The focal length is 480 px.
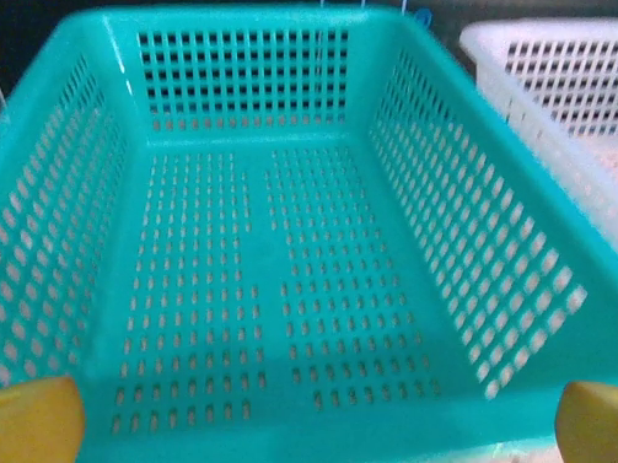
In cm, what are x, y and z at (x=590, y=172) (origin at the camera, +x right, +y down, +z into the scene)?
(13.5, -2.8, 22.7)

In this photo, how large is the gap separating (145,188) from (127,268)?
8.3 cm

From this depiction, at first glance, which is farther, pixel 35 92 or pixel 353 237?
pixel 353 237

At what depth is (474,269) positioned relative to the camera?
25.2 cm

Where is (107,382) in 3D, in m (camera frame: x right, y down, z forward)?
(-0.102, 0.077, 0.242)

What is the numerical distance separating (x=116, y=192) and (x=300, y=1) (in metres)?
0.236

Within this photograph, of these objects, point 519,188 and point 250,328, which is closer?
point 519,188

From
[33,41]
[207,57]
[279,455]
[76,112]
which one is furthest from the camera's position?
[33,41]

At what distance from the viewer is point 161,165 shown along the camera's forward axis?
38.4cm

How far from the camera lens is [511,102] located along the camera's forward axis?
0.957ft

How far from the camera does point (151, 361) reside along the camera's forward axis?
25.4 cm

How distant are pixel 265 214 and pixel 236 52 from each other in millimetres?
140

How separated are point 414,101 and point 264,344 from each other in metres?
0.195

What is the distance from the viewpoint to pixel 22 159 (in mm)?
234

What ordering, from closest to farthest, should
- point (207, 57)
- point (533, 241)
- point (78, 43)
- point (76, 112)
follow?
1. point (533, 241)
2. point (76, 112)
3. point (78, 43)
4. point (207, 57)

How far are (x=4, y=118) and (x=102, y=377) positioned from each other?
5.51 inches

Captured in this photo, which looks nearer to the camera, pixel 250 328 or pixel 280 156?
pixel 250 328

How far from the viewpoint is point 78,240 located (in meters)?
0.272

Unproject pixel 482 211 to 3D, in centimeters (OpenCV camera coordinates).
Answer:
(9.1, -1.0, 25.1)

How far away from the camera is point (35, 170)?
0.242 metres

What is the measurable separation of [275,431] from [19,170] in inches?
7.27

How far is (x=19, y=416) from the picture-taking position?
76mm

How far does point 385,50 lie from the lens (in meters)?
0.383
